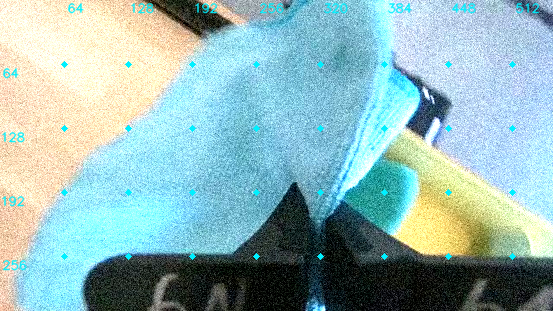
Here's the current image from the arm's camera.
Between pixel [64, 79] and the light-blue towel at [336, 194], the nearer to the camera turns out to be the light-blue towel at [336, 194].
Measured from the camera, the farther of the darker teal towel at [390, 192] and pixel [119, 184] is the darker teal towel at [390, 192].
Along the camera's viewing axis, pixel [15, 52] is 0.233 metres out.
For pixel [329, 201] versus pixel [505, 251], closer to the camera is pixel [329, 201].
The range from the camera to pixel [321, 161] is 0.088 metres.
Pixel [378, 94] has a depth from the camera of 0.084 metres.
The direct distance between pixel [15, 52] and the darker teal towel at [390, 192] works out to 0.337 metres.
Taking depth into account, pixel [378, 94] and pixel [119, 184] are 0.139 metres apart.
